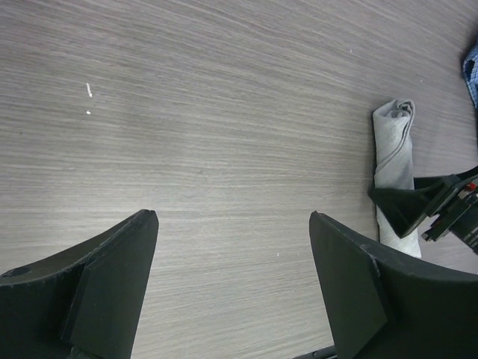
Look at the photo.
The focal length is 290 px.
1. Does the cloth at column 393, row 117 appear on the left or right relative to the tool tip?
right
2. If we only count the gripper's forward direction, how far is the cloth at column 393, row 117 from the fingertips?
~0.23 m
